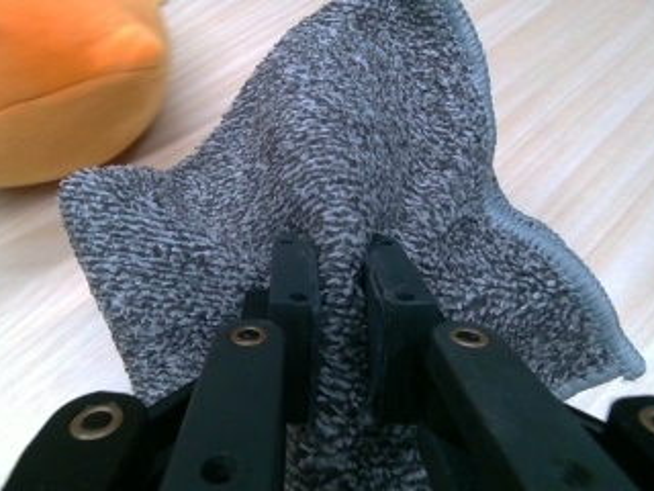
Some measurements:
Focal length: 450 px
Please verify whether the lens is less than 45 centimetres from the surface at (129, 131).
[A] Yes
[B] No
A
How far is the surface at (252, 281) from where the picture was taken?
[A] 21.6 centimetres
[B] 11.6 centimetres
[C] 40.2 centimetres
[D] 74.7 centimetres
B
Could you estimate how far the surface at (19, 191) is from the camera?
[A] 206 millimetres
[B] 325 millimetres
A
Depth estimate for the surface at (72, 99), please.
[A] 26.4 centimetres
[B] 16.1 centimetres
B
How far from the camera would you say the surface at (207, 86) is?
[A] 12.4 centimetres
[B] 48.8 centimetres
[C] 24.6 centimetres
C
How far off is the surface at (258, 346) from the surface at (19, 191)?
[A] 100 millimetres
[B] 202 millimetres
B
